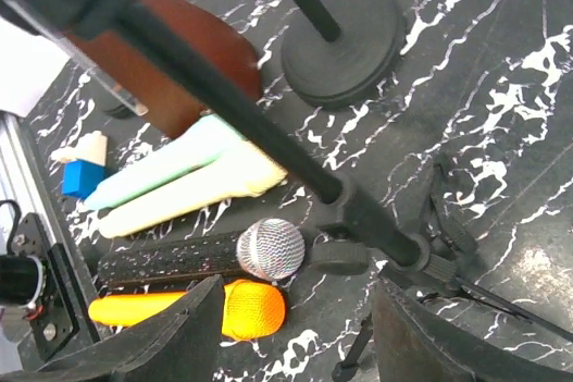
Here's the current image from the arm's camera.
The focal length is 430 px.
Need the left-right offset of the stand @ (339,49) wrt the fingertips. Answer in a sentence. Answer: It comes to 34 mm right.
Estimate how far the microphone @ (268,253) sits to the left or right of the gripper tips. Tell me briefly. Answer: About 24 mm left.
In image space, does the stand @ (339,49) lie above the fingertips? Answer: Yes.
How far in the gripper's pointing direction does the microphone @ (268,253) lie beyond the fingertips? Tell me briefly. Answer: About 118 mm along the axis.
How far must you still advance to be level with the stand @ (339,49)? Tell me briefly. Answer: Approximately 268 mm.
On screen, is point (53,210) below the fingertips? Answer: No.
